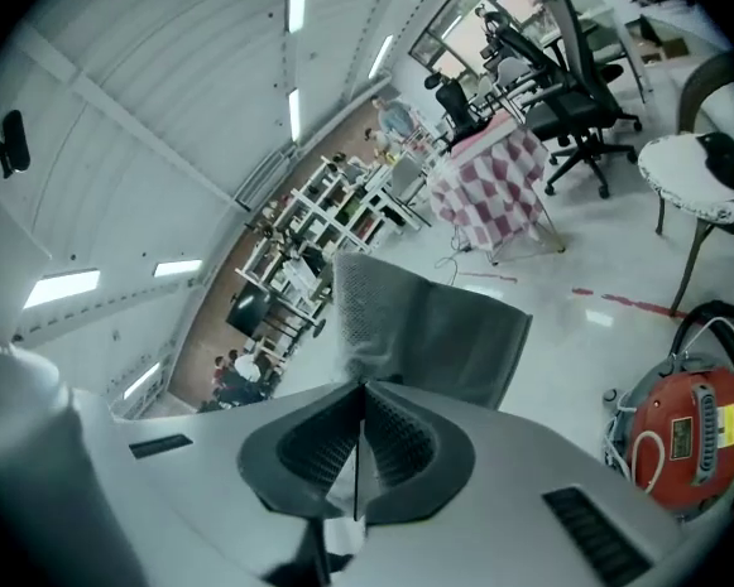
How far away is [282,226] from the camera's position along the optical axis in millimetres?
3594

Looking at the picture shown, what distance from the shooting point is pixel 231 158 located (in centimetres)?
223.1

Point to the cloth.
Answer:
(435, 327)

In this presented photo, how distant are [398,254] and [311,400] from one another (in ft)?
8.078

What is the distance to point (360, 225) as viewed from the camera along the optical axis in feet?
13.185

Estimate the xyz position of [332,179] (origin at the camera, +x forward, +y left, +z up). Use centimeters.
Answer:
(360.7, 71.2, 236.0)

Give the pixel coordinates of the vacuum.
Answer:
(685, 438)

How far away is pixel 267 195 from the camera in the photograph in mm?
3503

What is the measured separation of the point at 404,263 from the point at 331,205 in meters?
2.490

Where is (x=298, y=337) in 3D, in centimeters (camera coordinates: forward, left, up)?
(420.1, 155.2, -101.2)

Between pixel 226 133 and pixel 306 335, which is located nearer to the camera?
pixel 226 133

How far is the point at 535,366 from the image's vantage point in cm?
59.9

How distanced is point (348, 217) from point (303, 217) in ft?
3.030

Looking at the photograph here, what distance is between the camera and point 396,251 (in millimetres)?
2559

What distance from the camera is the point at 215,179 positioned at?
224.9 cm

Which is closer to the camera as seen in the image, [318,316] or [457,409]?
[457,409]

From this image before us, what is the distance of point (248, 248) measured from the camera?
360.1 centimetres

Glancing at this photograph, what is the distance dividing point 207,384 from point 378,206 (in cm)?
525.8

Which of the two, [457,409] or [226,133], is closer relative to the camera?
[457,409]
